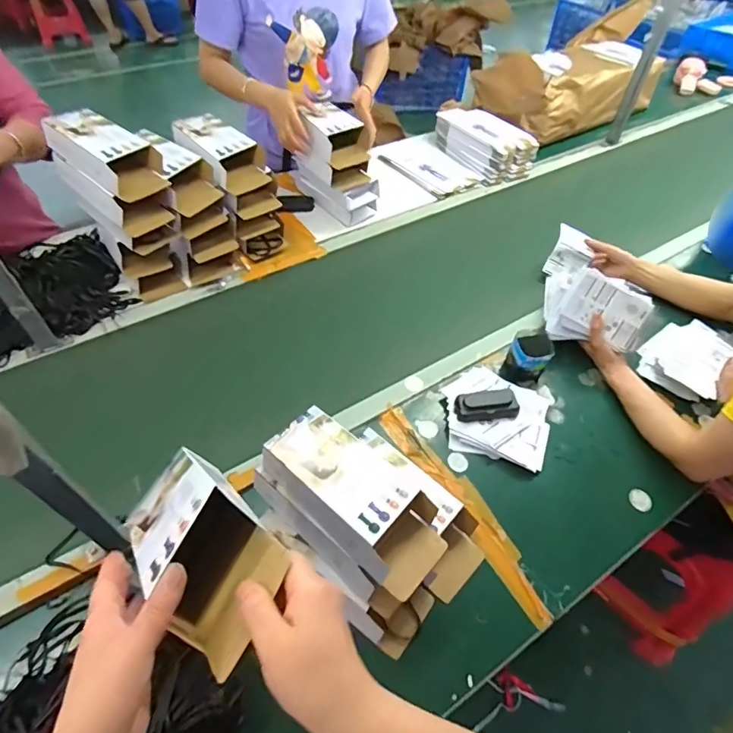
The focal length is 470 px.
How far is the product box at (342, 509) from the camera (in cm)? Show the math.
Opposite edges: (306, 412), (445, 548)
Real size ~ 25.3 cm
Apparent size = sqrt((445 - 306)**2 + (548 - 412)**2) = 194 px
Distance from the camera = focal length * real size / apparent size = 470 * 25.3 / 194 = 61.3 cm
